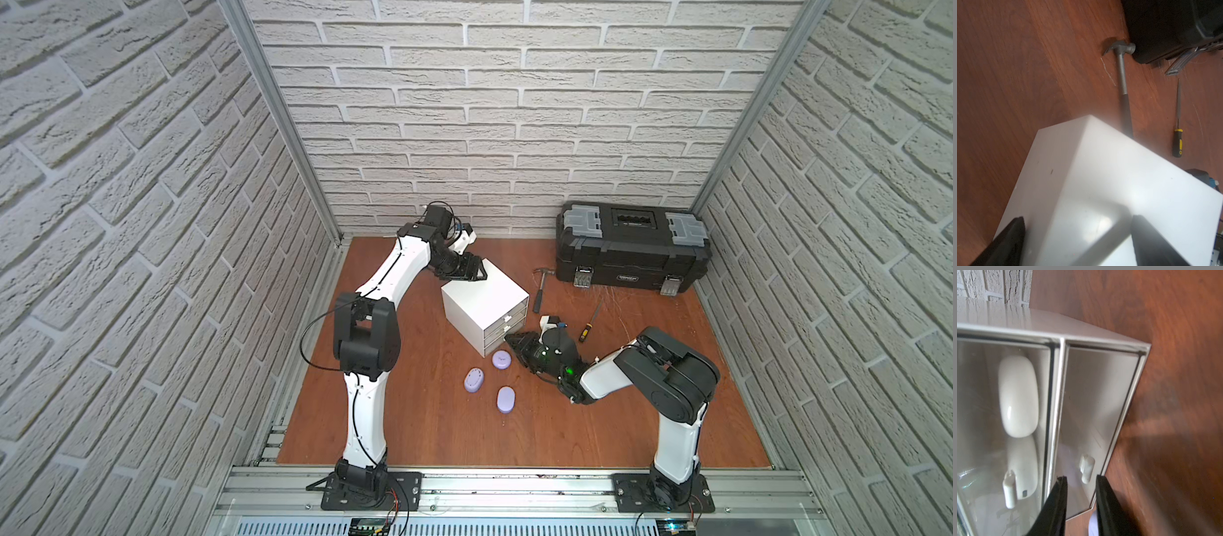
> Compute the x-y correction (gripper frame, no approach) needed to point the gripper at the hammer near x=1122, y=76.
Needs 7.8cm right and 5.6cm up to point at the hammer near x=1122, y=76.
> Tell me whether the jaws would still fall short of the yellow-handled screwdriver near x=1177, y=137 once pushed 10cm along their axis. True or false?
true
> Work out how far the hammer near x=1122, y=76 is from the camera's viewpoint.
Roughly 26.7cm from the viewpoint.
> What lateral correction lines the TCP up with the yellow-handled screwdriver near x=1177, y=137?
Around 22.1cm right.
